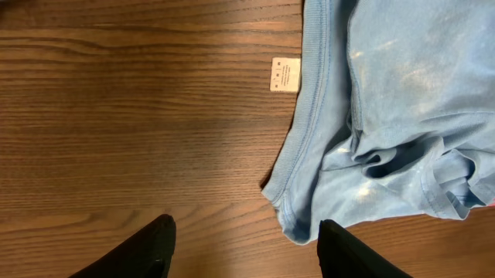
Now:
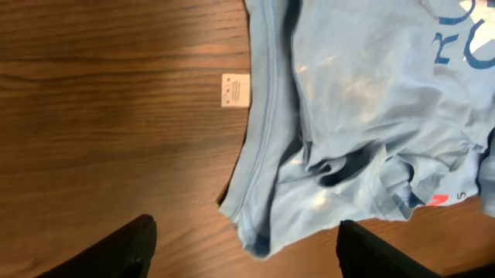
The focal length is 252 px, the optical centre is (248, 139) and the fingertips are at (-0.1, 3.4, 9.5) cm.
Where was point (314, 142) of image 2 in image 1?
[364, 131]
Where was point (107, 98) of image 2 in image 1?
[168, 69]
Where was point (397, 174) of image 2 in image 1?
[454, 169]
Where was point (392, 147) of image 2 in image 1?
[451, 141]
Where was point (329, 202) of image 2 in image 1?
[373, 194]
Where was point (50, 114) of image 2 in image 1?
[117, 81]
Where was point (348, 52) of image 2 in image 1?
[409, 36]
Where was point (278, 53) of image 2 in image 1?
[332, 37]
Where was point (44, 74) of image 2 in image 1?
[115, 42]
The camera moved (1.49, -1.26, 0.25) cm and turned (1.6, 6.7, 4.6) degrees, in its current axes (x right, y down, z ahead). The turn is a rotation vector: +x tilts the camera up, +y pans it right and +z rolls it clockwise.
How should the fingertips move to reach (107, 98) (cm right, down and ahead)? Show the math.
Same point in image 1: (168, 69)
Lens distortion: small
Corrected for the turn = (168, 69) rotated by (-1.6, -6.7, -4.6) degrees = (129, 82)
Shift in x = 129 - 107 = 22 px
Pixels from centre = 129 - 248 = -119 px
Depth = (focal length × move right - pixels from centre × move ahead) / shift = (252 × 1.49 - (-119) × 0.25) / 22 = (375.48 - (-29.75)) / 22 = 405.23 / 22 = 18.4 cm
Right of the camera = (x - centre x) × depth / focal length = (107 - 248) × 18.4 / 252 = -10.3 cm
Down from the camera = (y - centre y) × depth / focal length = (98 - 139) × 18.4 / 252 = -3.0 cm
From the fingertips = (right, down, depth) - fingertips = (-10.3, -3.0, 18.4) - (-0.1, 3.4, 9.5) = (-10.2, -6.4, 8.9) cm
Between the fingers? no
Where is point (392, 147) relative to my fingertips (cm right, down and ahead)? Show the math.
Same point in image 1: (451, 141)
Lens distortion: small, but the parallax is too slight for a reliable depth
Estimated depth ≈ 23.9 cm
Right of the camera = (x - centre x) × depth / focal length = (392 - 248) × 23.9 / 252 = 13.7 cm
Down from the camera = (y - centre y) × depth / focal length = (147 - 139) × 23.9 / 252 = 0.8 cm
From the fingertips = (right, down, depth) - fingertips = (13.7, 0.8, 23.9) - (-0.1, 3.4, 9.5) = (13.8, -2.6, 14.4) cm
Between the fingers? no
